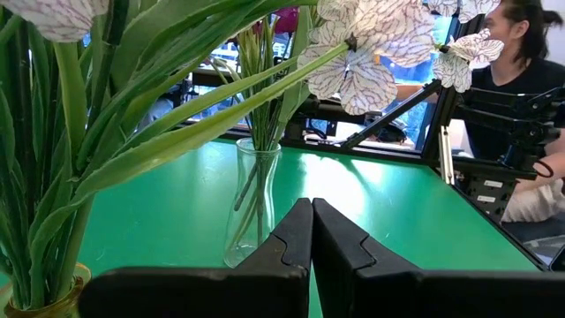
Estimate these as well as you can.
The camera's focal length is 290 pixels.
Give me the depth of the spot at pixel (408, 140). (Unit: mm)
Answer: 844 mm from the camera.
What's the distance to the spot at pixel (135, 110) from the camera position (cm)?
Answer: 8.8 cm or so.
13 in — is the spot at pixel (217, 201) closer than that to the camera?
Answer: nope
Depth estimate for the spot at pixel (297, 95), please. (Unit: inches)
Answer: Around 10.6 in.
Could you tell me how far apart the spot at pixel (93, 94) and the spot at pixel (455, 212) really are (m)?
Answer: 0.607 m
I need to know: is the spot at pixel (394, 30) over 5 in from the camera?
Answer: nope
